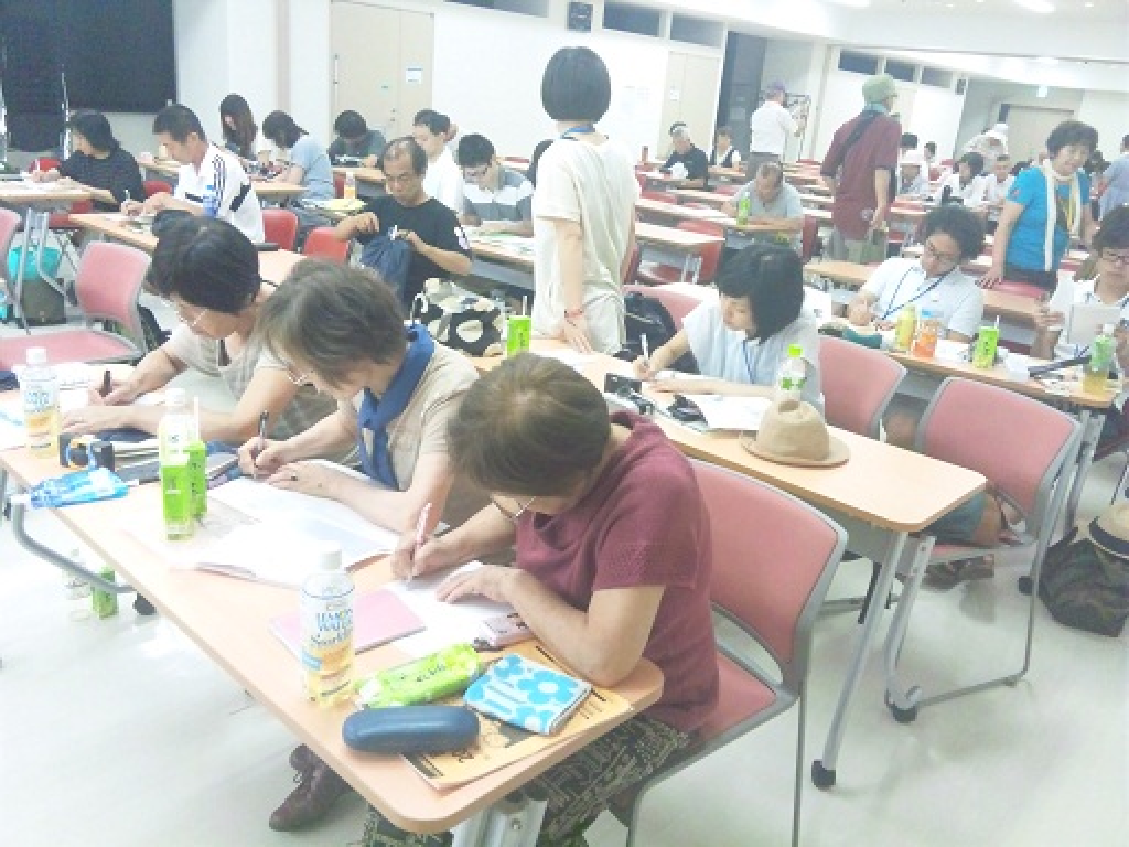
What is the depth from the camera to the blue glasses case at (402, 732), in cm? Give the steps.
Opposite edges: (342, 731), (479, 728)
Real size across the view ≈ 16.2 cm
Apparent size = √((479 - 342)² + (731 - 728)²) = 137 px
Focal length ≈ 940 px
Distance from the camera = focal length · real size / apparent size = 940 · 16.2 / 137 = 111.2 cm
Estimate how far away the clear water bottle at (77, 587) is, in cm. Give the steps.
Opposite edges: (71, 546), (84, 620)
Real size across the view ≈ 20.5 cm
Apparent size = √((84 - 71)² + (620 - 546)²) = 75 px
Distance from the camera = focal length · real size / apparent size = 940 · 20.5 / 75 = 256.9 cm
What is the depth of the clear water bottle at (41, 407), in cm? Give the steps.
Opposite edges: (33, 346), (47, 455)
Real size across the view ≈ 21.7 cm
Apparent size = √((47 - 33)² + (455 - 346)²) = 110 px
Distance from the camera = focal length · real size / apparent size = 940 · 21.7 / 110 = 185.4 cm
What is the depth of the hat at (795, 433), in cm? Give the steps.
Opposite edges: (741, 438), (849, 450)
Real size across the view ≈ 25.5 cm
Apparent size = √((849 - 741)² + (450 - 438)²) = 109 px
Distance from the camera = focal length · real size / apparent size = 940 · 25.5 / 109 = 219.9 cm
